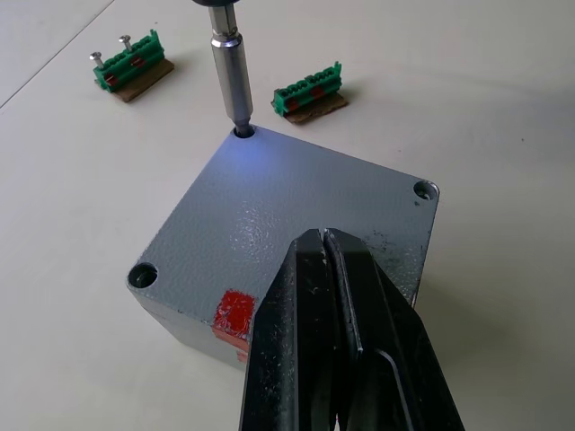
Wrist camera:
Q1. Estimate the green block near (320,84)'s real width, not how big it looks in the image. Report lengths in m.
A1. 0.014 meters

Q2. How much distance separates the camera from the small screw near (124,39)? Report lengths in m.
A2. 0.206 meters

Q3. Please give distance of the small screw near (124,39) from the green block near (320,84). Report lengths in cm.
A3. 11.8 centimeters

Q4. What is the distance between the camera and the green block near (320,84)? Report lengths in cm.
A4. 20.7 centimeters

